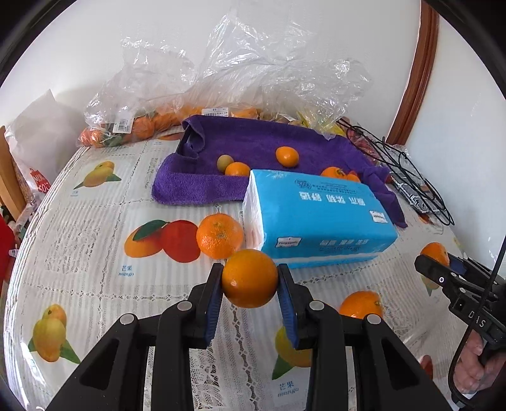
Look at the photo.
Operator: If the gripper traveled in a straight line from the camera to each object, which trip would be longer, the orange seen at (250, 273) or the blue tissue pack?
Robot: the blue tissue pack
Operator: Suppose the blue tissue pack and the orange seen at (250, 273) traded spots. Would the blue tissue pack then be farther from the camera than the orange seen at (250, 273)?
Robot: no
